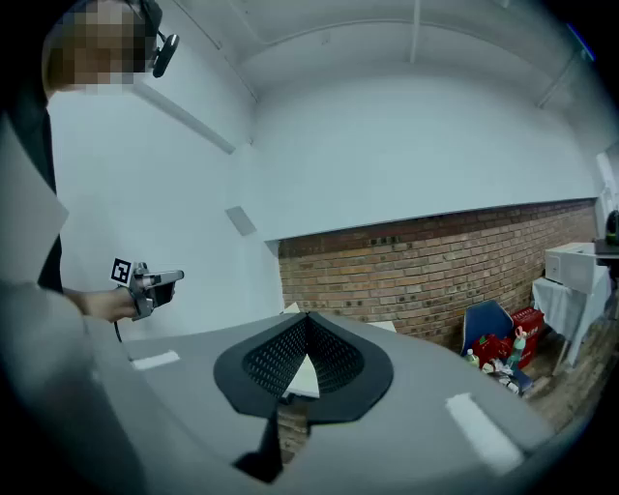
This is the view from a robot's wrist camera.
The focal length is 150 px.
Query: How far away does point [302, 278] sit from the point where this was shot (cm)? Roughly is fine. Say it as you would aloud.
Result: One hundred nine centimetres.
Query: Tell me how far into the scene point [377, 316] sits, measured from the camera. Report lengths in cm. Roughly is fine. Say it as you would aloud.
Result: Eighty-nine centimetres.
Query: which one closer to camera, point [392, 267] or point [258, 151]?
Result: Point [392, 267].
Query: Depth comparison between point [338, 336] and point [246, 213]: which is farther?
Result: Point [246, 213].
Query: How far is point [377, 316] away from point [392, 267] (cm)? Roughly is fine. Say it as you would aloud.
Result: Thirty-six centimetres.
